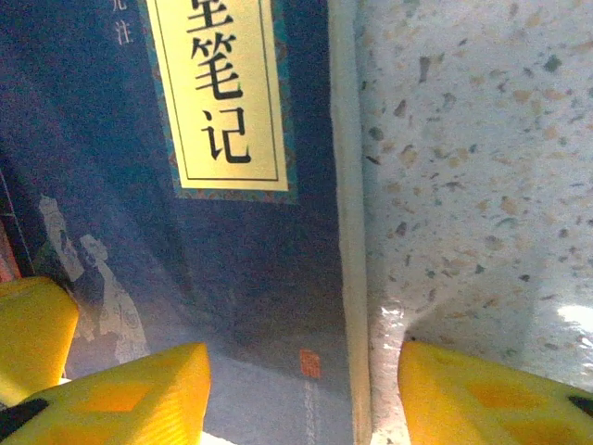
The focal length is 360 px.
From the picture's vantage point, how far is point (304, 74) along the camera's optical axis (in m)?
0.07

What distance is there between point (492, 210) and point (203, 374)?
76mm

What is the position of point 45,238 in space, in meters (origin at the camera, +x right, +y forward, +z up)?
(-0.085, 0.122, -0.004)

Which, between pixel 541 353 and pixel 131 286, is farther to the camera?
pixel 131 286

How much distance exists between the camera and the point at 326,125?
6.8 cm

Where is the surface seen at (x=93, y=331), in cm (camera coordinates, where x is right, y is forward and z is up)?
(-7.3, 12.9, -3.8)

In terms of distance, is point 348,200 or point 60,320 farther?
point 60,320

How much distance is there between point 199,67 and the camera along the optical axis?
75mm

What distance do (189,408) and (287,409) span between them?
3.1 cm

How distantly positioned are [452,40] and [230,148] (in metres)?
0.05

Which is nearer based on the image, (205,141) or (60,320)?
(205,141)

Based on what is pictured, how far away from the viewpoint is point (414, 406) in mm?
81

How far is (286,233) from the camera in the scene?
0.260 feet

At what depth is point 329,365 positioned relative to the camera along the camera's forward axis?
87 mm

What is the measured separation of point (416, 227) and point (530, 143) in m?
0.03

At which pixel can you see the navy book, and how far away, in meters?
[250,278], 0.088 meters

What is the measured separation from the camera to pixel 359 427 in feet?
0.31

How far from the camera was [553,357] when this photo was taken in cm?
7.9
